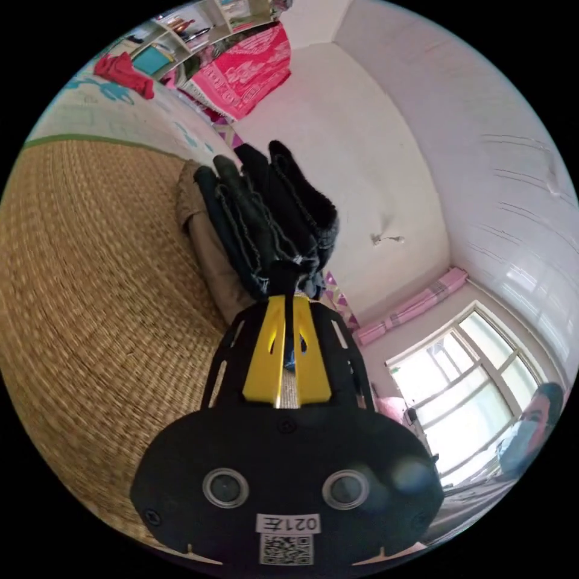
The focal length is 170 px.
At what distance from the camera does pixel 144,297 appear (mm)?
143
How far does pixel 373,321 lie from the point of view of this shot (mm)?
2396
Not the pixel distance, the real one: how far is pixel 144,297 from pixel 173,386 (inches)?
3.9
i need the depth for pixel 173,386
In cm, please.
12.7
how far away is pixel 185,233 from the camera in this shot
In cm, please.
25.7
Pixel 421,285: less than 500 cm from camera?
yes
